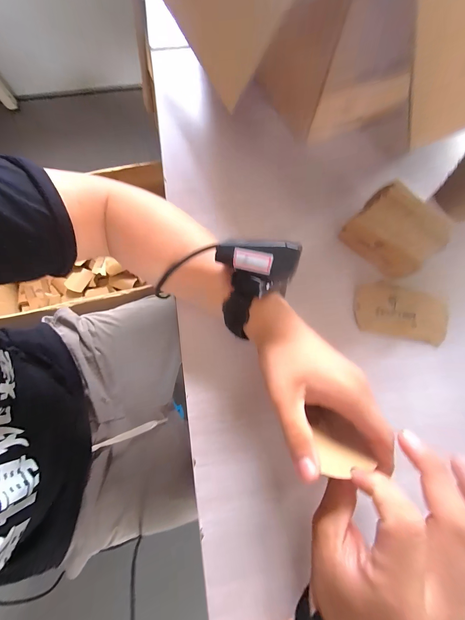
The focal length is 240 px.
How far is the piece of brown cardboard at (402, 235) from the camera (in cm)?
28.0
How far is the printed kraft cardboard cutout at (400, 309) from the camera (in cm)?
28.5
